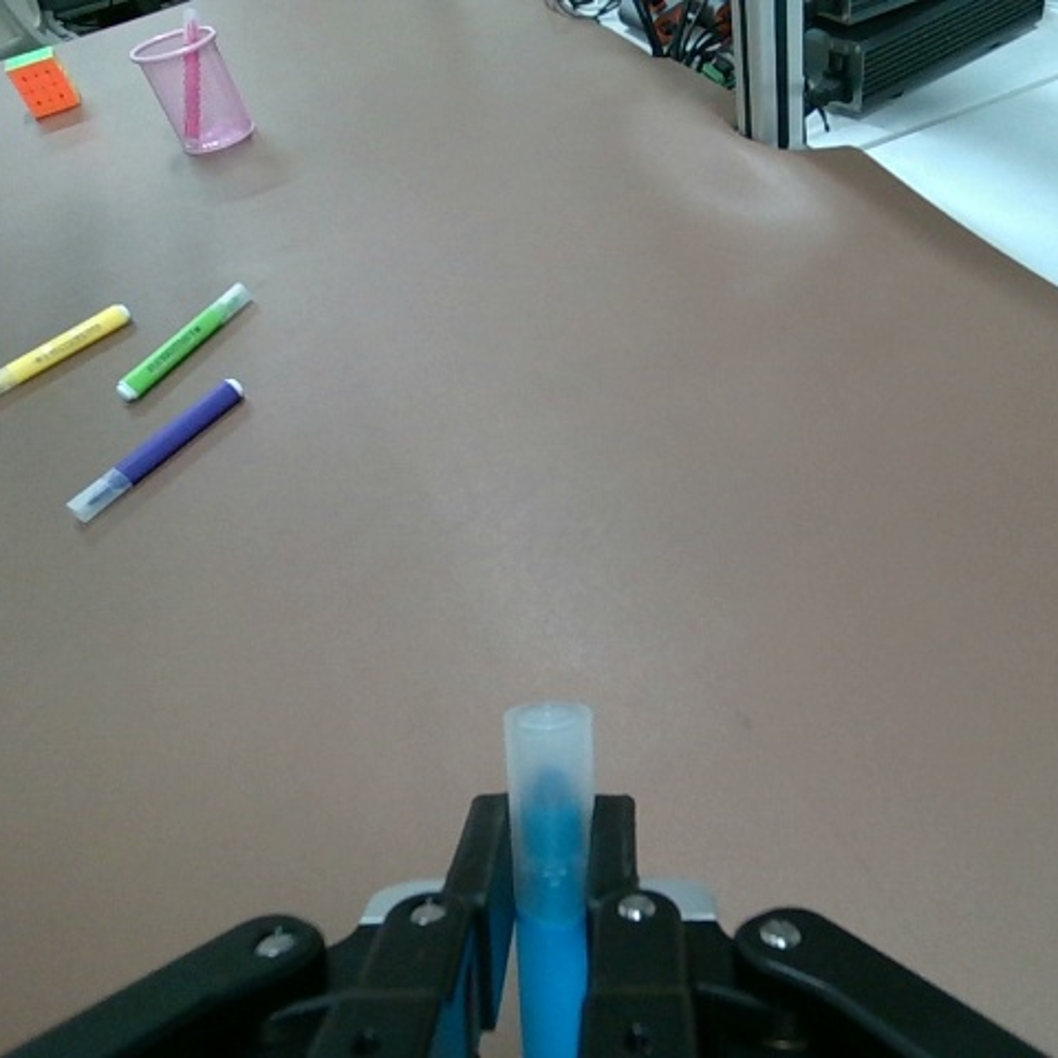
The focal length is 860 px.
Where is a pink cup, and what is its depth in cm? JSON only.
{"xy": [186, 71], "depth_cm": 86.7}
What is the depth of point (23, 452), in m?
0.578
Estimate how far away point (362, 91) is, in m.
0.961
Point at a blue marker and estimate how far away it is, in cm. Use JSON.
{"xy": [223, 397], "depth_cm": 56.5}
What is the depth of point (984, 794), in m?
0.316
